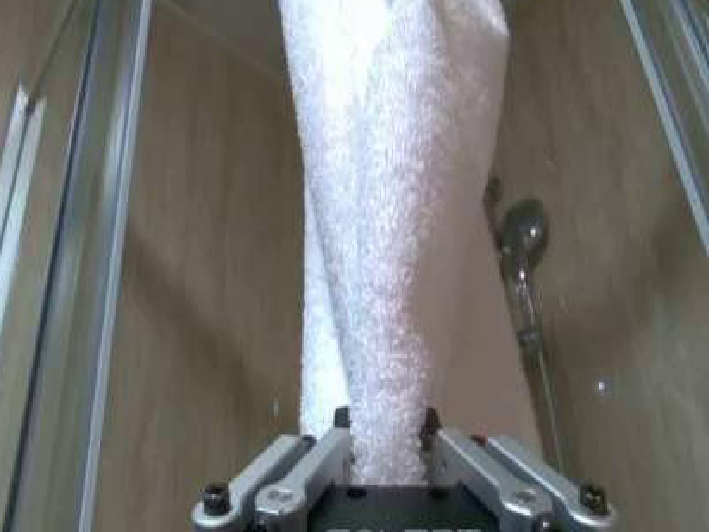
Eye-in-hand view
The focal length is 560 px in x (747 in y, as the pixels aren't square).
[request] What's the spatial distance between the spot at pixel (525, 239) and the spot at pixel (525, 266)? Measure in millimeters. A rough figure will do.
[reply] 45 mm
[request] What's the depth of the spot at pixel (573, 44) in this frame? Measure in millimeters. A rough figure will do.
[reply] 1158 mm
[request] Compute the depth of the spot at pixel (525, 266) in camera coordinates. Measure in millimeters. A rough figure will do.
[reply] 1125 mm
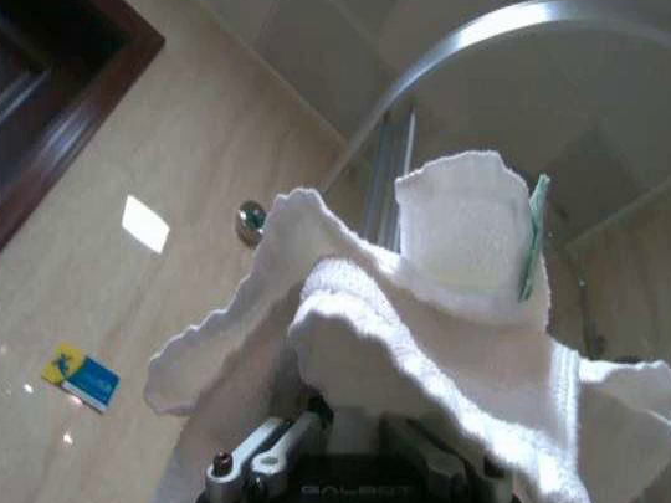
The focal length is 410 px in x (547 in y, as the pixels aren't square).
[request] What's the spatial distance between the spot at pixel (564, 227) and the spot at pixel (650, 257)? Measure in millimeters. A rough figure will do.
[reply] 244 mm
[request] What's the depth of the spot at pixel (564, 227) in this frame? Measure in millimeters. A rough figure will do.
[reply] 1378 mm
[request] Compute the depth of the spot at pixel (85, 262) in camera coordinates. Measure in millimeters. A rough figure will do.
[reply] 799 mm
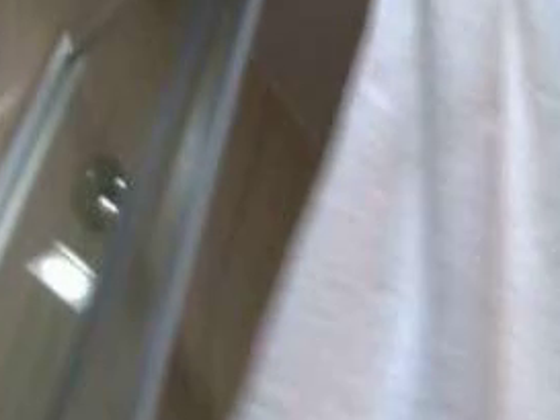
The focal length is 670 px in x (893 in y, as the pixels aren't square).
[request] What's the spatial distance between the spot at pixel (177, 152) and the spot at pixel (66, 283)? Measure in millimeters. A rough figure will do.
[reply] 383 mm
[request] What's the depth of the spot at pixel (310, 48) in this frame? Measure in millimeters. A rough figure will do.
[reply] 1366 mm
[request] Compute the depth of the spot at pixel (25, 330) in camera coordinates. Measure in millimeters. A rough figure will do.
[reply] 881 mm
